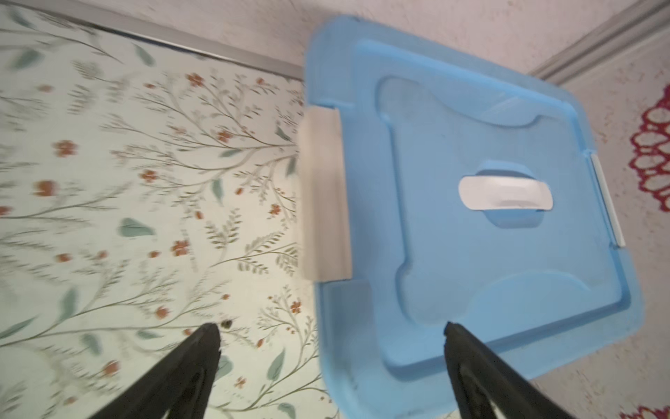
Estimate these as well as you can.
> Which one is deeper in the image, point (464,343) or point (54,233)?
point (54,233)
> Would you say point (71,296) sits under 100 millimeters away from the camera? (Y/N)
N
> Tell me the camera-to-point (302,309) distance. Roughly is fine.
284 millimeters
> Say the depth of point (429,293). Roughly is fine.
142 millimeters
